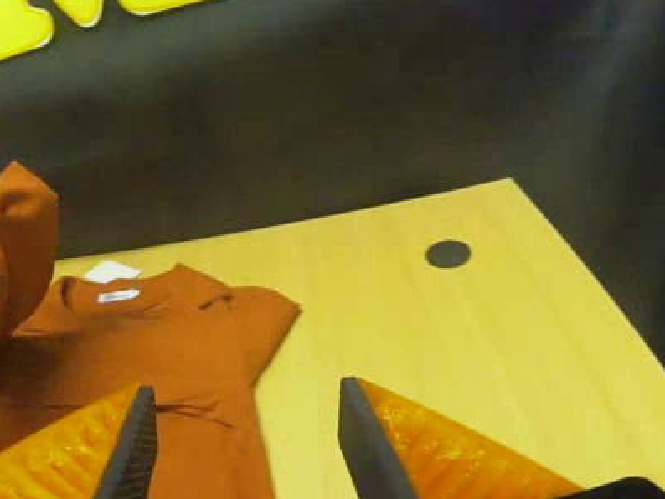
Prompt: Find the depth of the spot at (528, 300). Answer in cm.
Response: The estimated depth of the spot at (528, 300) from the camera is 56.6 centimeters.

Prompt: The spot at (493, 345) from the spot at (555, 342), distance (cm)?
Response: Going straight from the spot at (493, 345) to the spot at (555, 342) covers 6.5 centimeters.

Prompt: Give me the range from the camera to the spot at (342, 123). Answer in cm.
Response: The estimated depth of the spot at (342, 123) from the camera is 67.3 centimeters.

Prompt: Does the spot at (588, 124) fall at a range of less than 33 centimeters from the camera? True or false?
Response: False

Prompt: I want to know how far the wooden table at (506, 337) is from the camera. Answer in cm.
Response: The camera's distance to the wooden table at (506, 337) comes out to 53.0 centimeters.

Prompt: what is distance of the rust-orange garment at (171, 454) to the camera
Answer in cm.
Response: The range from the camera to the rust-orange garment at (171, 454) is 45.3 centimeters.

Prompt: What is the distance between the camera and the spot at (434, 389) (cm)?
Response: The depth of the spot at (434, 389) is 49.2 centimeters.

